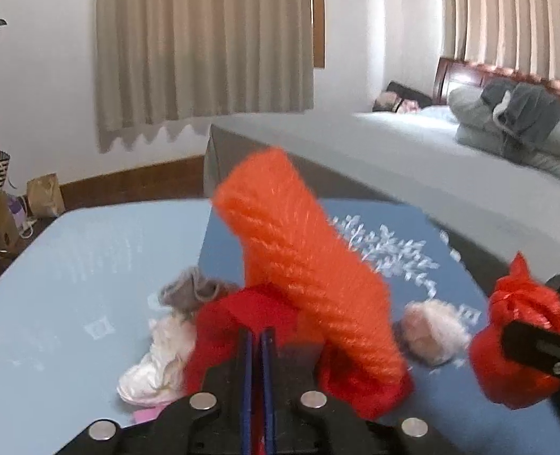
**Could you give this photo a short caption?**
Crumpled colourful items on a table

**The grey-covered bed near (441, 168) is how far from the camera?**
Maybe 92.9 cm.

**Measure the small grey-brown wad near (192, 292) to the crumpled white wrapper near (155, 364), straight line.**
Roughly 5.5 cm in a straight line.

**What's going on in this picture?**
A gripper is in front of a table scattered with crumpled orange, red and white items, in a room with a bed and curtains behind.

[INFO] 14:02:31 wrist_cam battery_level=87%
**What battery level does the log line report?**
The log line reports a battery level of 87%.

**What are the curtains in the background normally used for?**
Blocking light and giving privacy

